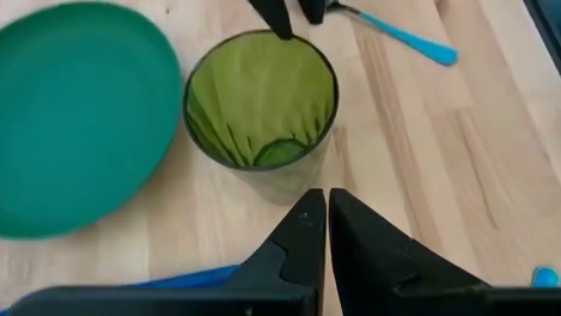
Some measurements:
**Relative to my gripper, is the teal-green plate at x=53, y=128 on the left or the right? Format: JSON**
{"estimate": "left"}

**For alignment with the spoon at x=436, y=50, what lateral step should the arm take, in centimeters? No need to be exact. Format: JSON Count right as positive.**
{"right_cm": 13}

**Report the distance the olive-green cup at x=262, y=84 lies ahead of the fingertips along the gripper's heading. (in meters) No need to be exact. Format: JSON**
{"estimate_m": 0.16}

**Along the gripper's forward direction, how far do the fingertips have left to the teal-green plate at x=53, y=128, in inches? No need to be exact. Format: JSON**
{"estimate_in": 11}

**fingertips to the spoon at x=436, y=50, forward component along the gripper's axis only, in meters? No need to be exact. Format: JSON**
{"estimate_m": 0.30}

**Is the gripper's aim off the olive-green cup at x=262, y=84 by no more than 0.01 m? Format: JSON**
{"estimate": false}

